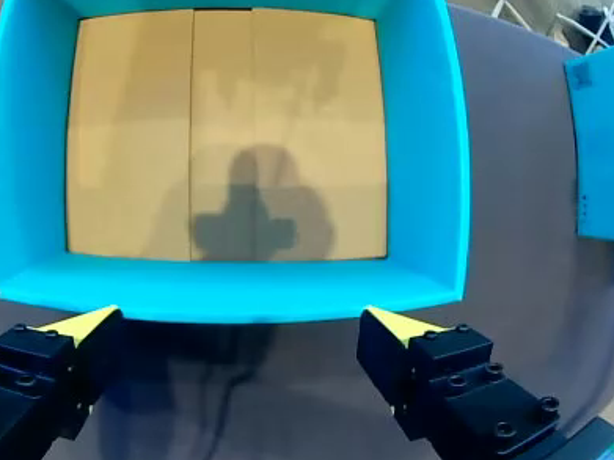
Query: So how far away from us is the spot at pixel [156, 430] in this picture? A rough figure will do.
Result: 14 inches
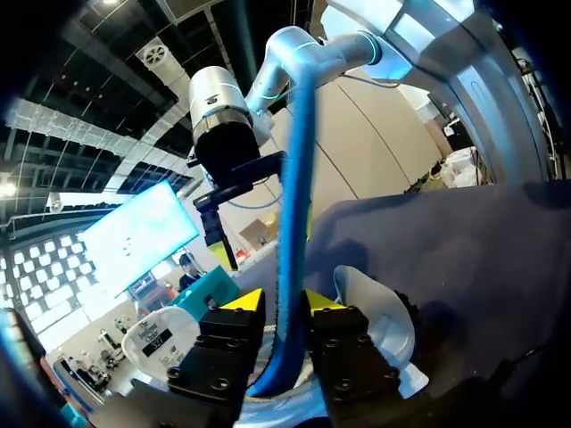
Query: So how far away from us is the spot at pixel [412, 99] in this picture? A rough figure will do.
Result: 72 inches
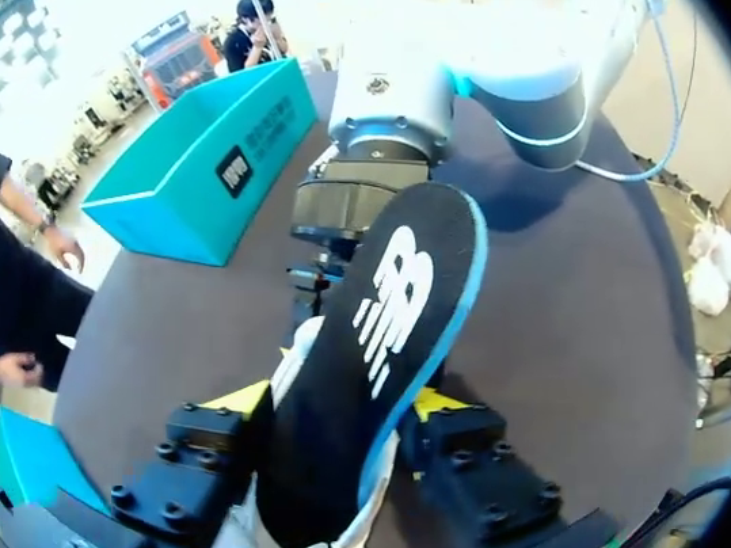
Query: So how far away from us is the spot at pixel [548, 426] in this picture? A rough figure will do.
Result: 7 inches
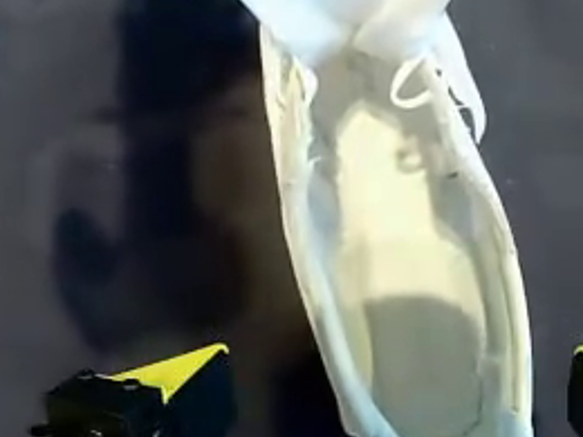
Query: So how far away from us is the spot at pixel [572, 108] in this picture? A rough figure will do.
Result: 9 inches
